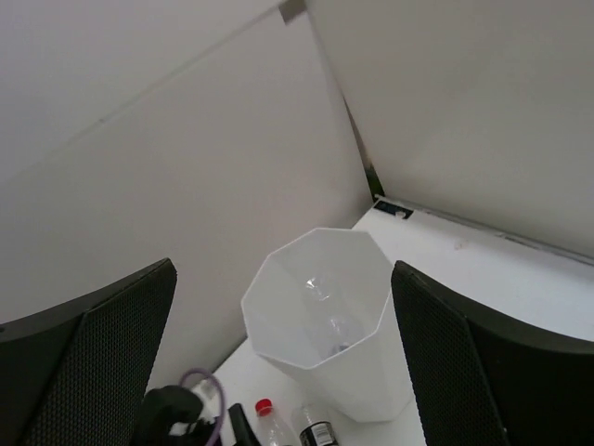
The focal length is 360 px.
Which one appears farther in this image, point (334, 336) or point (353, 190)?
point (353, 190)

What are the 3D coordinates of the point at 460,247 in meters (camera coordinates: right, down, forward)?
(0.351, 0.041, 0.776)

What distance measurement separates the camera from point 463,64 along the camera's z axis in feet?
1.816

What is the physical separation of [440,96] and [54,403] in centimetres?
68.1

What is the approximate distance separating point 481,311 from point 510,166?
0.638 m

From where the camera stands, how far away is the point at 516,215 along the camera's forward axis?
0.699 m

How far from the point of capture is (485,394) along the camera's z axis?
0.246ft

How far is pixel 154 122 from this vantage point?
59.9cm

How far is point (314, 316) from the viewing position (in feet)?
1.961

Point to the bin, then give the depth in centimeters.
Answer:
(325, 372), 41.5 centimeters

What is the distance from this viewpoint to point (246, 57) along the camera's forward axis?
658 millimetres

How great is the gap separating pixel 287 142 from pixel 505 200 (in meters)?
0.449

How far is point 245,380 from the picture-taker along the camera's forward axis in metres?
0.771

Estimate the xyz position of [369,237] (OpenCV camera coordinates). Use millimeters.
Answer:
(102, 12, 510)

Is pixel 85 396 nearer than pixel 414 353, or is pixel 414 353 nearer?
pixel 85 396

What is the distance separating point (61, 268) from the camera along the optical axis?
23.16 inches

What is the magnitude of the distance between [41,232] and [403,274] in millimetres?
599

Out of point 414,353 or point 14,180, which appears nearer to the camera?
point 414,353
